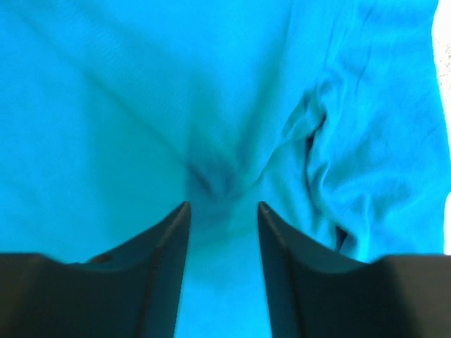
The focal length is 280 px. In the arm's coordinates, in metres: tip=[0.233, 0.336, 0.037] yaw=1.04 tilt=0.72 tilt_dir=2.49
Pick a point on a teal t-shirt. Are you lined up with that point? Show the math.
Teal t-shirt: at (143, 107)
Going straight down, the gripper lands at: (220, 198)
Offset right in the picture ≈ -0.044 m
Offset up in the picture ≈ 0.054 m
Picture right, in the arm's axes = (cos(yaw), sin(yaw)) = (cos(1.04), sin(1.04)) = (0.506, 0.862)
Picture up, in the arm's axes = (-sin(yaw), cos(yaw)) = (-0.862, 0.506)
Move = offset right × picture right + offset up × picture up = -0.044 × (0.506, 0.862) + 0.054 × (-0.862, 0.506) = (-0.069, -0.011) m
Target = tip + move = (0.233, 0.336) + (-0.069, -0.011) = (0.164, 0.325) m
Distance to move = √((-0.069)² + (-0.011)²) = 0.070 m
Lined up (within 0.02 m)? 0.070 ≥ 0.02, so no
